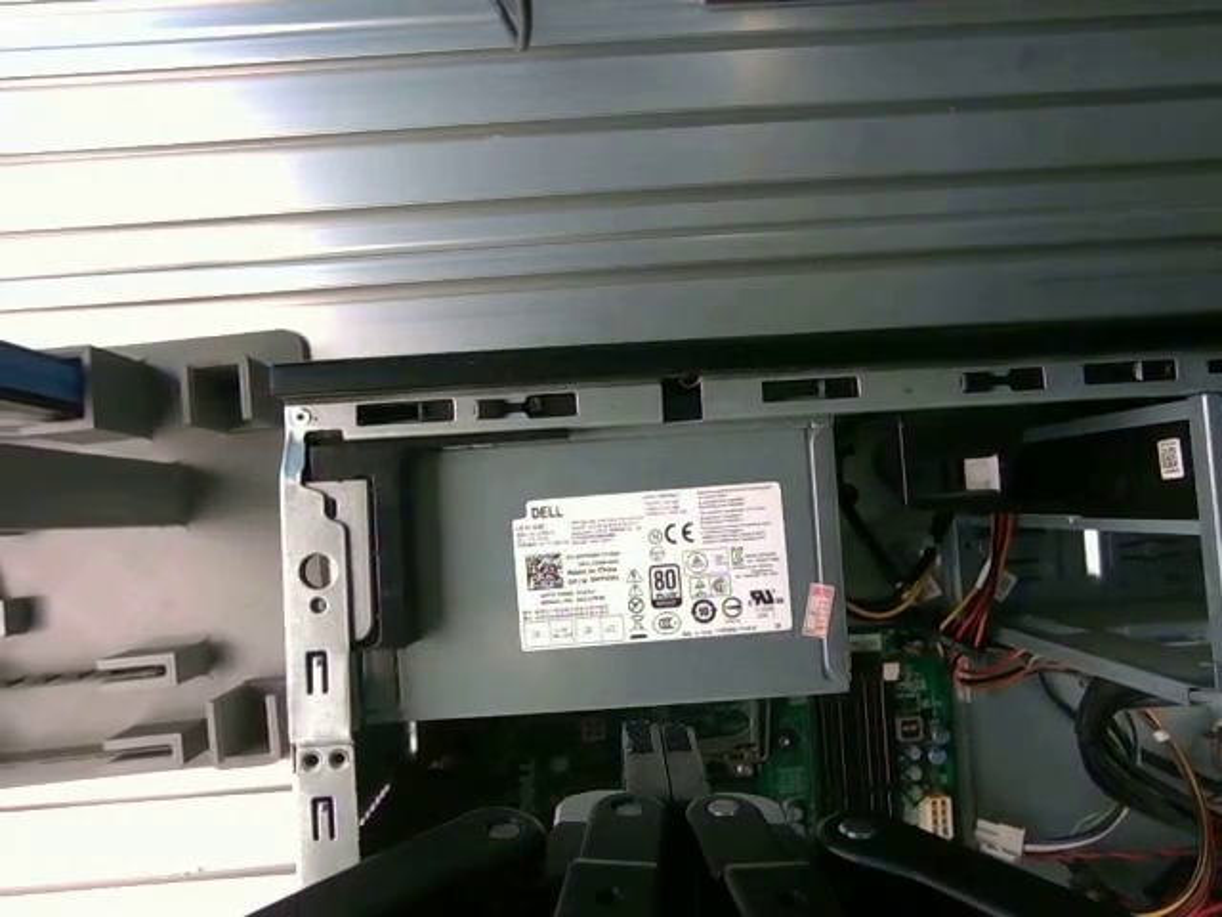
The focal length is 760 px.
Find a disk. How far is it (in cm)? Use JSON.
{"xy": [35, 375], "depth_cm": 30.4}
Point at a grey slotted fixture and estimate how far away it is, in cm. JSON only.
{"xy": [172, 478], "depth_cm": 35.4}
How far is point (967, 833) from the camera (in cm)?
35.5
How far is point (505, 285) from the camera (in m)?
0.38
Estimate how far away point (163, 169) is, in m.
0.38
